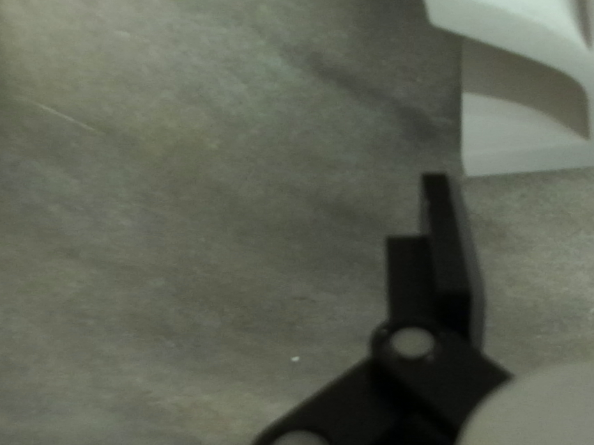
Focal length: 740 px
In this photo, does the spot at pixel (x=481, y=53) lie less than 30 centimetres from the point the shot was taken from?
Yes.

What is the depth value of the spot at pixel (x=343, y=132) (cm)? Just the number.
22.4

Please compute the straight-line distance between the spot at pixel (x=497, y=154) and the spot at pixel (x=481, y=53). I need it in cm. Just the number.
3.2

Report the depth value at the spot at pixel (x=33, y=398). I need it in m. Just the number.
0.434

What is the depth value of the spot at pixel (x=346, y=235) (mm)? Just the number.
268

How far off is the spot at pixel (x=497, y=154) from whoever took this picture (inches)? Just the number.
6.5

